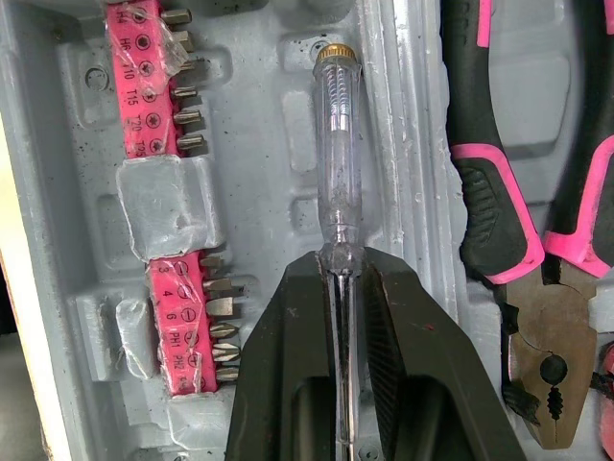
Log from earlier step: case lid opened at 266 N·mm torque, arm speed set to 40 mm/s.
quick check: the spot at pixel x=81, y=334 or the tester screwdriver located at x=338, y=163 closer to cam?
the tester screwdriver located at x=338, y=163
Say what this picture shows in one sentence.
A black gripper is at a clear-handled tester screwdriver over a grey moulded tool case that also holds pink bit holders and pink-and-black pliers.
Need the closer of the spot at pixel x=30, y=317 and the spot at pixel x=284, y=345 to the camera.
the spot at pixel x=284, y=345
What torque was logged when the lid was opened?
266 N·mm
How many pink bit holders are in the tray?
Two
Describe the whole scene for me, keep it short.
The view looks down into a grey plastic tool tray with moulded recesses. Pink holders with screwdriver bits are on the left, a transparent tester screwdriver is in the middle between black gripper fingers, and pliers with black and pink handles are on the right. The tray looks a bit worn, with some clear plastic film over the bit holders.
